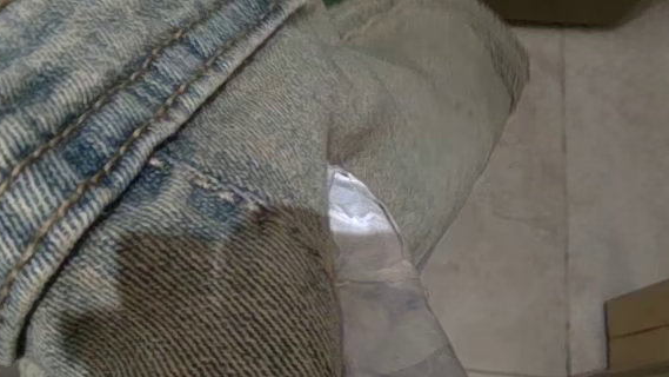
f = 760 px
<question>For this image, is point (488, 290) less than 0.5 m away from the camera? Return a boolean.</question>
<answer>False</answer>
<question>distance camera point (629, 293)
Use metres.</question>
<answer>Point (629, 293) sits about 0.80 m away.</answer>
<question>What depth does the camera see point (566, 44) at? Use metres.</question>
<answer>Roughly 0.92 m.</answer>
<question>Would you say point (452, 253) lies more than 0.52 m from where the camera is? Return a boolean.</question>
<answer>True</answer>
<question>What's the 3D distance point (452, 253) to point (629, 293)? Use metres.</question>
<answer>About 0.17 m.</answer>
